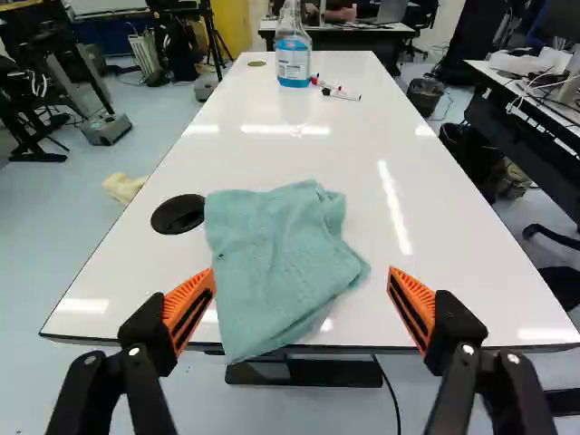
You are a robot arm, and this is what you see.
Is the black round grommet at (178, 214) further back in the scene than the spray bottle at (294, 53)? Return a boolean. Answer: False
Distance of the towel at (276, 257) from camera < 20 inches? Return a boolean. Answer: True
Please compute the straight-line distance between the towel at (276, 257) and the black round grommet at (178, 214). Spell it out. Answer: Eight inches
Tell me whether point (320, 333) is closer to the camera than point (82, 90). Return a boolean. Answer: True
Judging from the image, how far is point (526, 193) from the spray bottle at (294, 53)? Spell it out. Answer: Seventy-four inches
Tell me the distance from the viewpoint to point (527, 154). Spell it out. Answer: Twenty-six inches
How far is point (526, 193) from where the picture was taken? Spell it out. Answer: Fifty-nine inches
